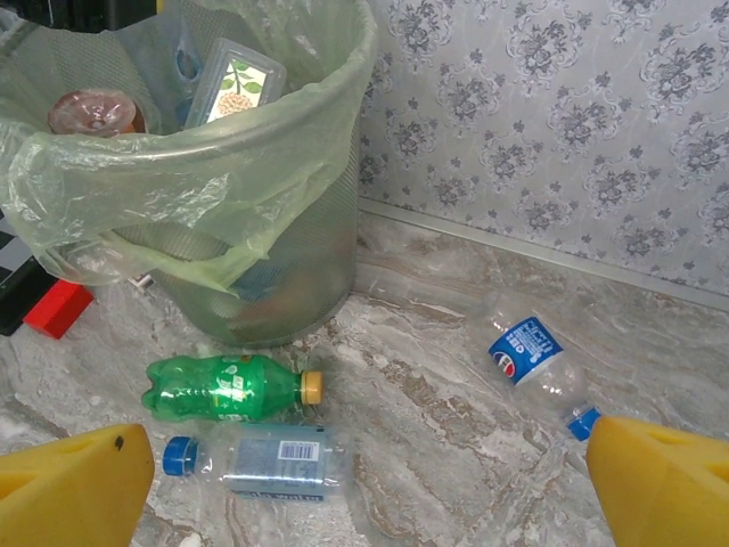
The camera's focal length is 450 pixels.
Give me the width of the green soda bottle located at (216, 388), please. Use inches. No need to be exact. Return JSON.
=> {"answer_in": 2}
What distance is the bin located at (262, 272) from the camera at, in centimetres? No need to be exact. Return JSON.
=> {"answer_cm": 35}
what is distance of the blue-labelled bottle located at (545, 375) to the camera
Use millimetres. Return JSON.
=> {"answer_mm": 403}
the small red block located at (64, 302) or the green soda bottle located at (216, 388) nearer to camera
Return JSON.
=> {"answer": "green soda bottle"}
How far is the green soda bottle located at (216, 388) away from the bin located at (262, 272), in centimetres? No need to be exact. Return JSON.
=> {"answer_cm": 12}
